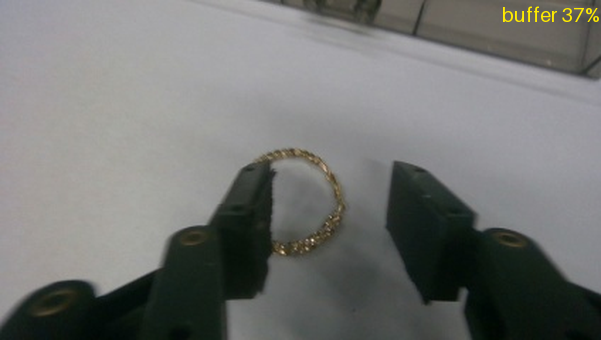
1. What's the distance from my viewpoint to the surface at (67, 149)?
5.6 inches
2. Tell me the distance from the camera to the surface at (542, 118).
5.1 inches
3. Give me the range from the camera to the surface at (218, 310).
2.0 inches
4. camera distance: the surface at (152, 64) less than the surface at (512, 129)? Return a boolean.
False
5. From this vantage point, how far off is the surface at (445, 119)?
5.2 inches
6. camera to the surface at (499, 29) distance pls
5.2 inches
